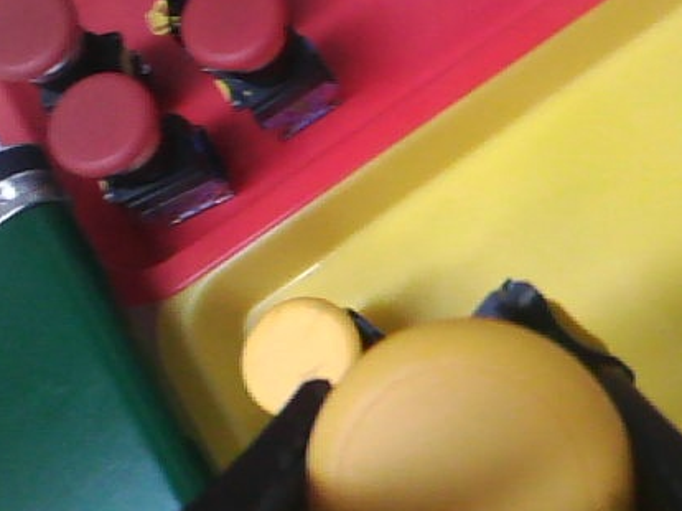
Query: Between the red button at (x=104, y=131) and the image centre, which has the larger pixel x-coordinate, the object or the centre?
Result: The centre
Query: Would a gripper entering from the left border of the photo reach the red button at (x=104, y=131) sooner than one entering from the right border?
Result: Yes
